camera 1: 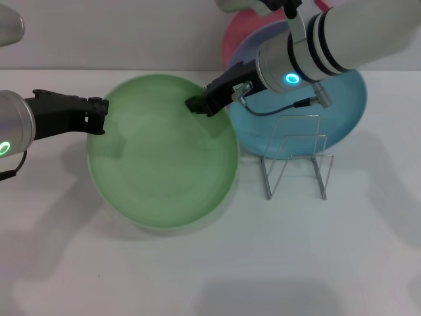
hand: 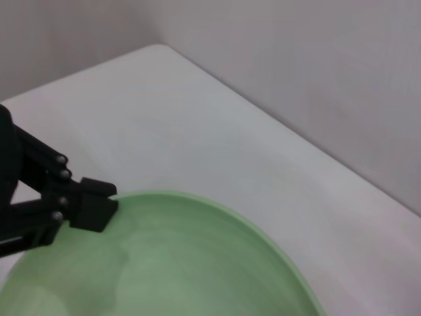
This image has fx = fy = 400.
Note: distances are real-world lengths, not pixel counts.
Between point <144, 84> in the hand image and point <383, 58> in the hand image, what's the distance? Approx. 0.358 m
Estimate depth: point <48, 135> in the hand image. Approx. 0.528 m
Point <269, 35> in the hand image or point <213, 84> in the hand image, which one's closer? Point <269, 35> in the hand image
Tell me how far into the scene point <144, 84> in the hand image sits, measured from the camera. Approx. 0.611 m
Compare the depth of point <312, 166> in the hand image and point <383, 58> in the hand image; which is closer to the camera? Point <383, 58> in the hand image
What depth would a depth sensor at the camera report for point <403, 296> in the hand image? Approx. 0.350 m
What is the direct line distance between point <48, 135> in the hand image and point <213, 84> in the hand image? Approx. 0.243 m
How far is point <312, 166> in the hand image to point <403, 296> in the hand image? Approx. 0.170 m
